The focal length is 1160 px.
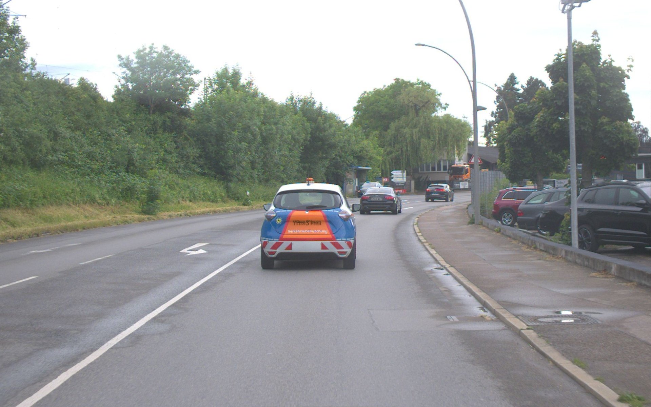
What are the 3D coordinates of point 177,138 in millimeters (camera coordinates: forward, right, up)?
(62932, -7919, 3277)

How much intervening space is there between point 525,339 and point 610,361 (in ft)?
5.43

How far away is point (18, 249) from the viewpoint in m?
25.7

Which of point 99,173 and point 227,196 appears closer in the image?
point 99,173

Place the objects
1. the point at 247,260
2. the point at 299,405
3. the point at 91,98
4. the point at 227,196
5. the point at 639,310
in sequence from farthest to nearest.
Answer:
the point at 227,196 → the point at 91,98 → the point at 247,260 → the point at 639,310 → the point at 299,405

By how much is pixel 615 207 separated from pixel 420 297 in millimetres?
11658

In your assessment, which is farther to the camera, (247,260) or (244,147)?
(244,147)

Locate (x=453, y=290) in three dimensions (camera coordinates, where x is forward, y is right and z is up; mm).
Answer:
(16594, 1859, -1289)

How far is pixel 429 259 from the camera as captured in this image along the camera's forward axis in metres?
23.1

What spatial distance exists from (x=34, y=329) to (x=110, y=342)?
1.21m

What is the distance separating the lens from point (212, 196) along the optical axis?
63.9m

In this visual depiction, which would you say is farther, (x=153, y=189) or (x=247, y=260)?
(x=153, y=189)

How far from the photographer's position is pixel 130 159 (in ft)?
171

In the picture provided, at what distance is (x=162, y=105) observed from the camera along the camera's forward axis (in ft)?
214

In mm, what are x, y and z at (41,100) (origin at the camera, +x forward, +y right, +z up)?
(44216, -10737, 3733)

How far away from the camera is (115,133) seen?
173 feet

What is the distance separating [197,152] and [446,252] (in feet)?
139

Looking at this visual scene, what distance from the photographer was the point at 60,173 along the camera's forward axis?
4285 centimetres

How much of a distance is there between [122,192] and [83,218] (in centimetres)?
1030

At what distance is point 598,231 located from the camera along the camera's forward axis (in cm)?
2654

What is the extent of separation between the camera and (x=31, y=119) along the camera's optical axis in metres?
40.7

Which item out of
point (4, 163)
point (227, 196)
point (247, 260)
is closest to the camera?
point (247, 260)

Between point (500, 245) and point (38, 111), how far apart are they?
69.8 feet
